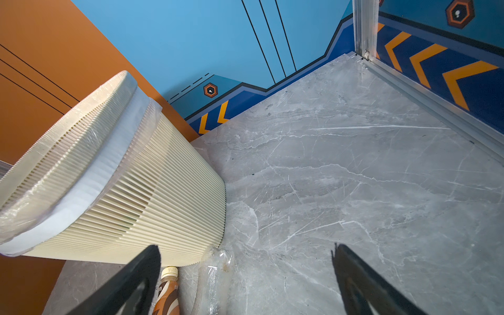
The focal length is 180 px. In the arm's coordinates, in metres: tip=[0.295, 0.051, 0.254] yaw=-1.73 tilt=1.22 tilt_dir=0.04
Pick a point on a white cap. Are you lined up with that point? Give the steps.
White cap: pixel (170, 270)
Going straight down, the gripper lands at: (322, 289)
Error right in the picture ≈ -0.293 m
Error up in the picture ≈ 0.040 m
Picture right, in the arm's axes = (cos(yaw), sin(yaw)) = (cos(-1.73), sin(-1.73)) = (-0.159, -0.987)
Picture up, in the arm's axes = (-sin(yaw), cos(yaw)) = (0.987, -0.159)
Move = error right × picture right + error up × picture up = -0.293 × (-0.159, -0.987) + 0.040 × (0.987, -0.159) = (0.086, 0.283) m
Target = tip + move = (0.295, 0.051) + (0.086, 0.283) = (0.381, 0.334) m
Distance to move = √(0.086² + 0.283²) = 0.296 m
Lined up (within 0.02 m)? 0.296 ≥ 0.02, so no
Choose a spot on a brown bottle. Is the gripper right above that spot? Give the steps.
Brown bottle: pixel (168, 298)
Going straight down, the gripper lands at: (322, 289)
Error right in the picture ≈ -0.272 m
Error up in the picture ≈ -0.003 m
Picture right, in the arm's axes = (cos(yaw), sin(yaw)) = (cos(-1.73), sin(-1.73)) = (-0.159, -0.987)
Picture up, in the arm's axes = (-sin(yaw), cos(yaw)) = (0.987, -0.159)
Move = error right × picture right + error up × picture up = -0.272 × (-0.159, -0.987) + (-0.003) × (0.987, -0.159) = (0.040, 0.269) m
Target = tip + move = (0.295, 0.051) + (0.040, 0.269) = (0.335, 0.320) m
Distance to move = √(0.040² + 0.269²) = 0.272 m
Lined up (within 0.02 m)? 0.272 ≥ 0.02, so no
